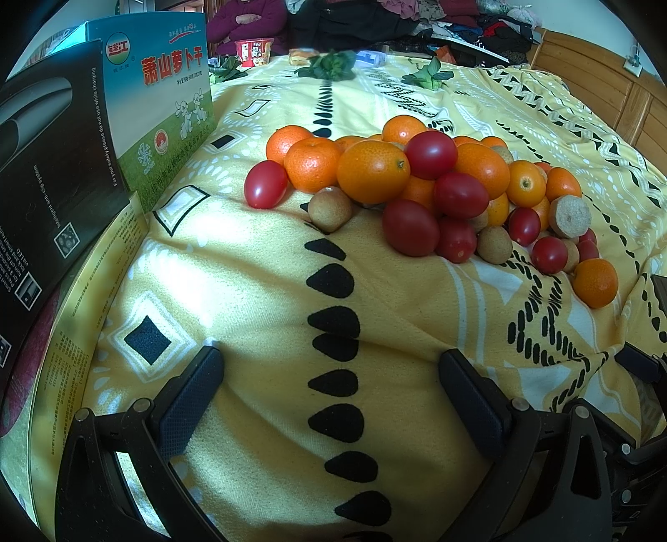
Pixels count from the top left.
> Of point [127, 287] and point [206, 80], which sits deeper in the scene?
point [206, 80]
> Which lies at a shorter distance from the camera: point [333, 155] or point [326, 289]?
point [326, 289]
> Looking at this photo, what's the depth of point [375, 387]? Answer in centimetres.
8.2
